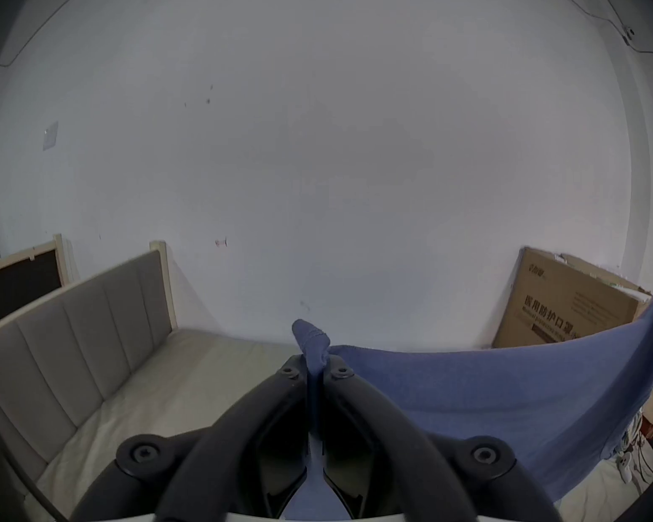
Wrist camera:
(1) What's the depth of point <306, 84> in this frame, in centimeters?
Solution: around 67.4 centimeters
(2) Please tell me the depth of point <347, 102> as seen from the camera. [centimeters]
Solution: around 69.3 centimeters
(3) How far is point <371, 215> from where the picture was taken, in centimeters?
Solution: around 80.6 centimeters
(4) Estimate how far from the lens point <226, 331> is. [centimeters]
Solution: around 94.1 centimeters
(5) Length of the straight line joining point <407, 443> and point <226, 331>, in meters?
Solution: around 1.030 meters
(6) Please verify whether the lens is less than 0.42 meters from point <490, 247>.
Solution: no
